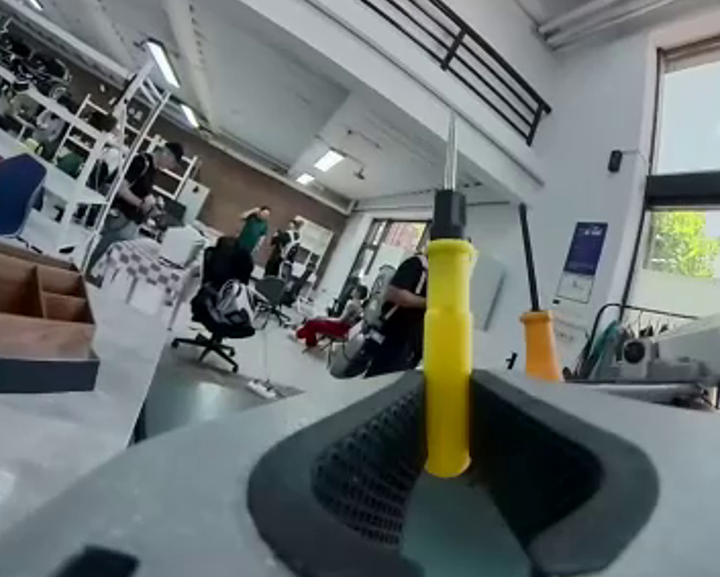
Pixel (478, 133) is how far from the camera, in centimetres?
Roughly 233.5 cm from the viewpoint.

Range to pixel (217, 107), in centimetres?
The depth is 471.7 cm.

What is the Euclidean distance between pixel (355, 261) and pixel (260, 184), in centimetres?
My estimate is 252.7 cm.

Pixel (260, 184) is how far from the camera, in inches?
It's 241.0 in away.

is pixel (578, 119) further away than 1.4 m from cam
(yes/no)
yes

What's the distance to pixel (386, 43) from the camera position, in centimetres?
Close to 184.5 cm.

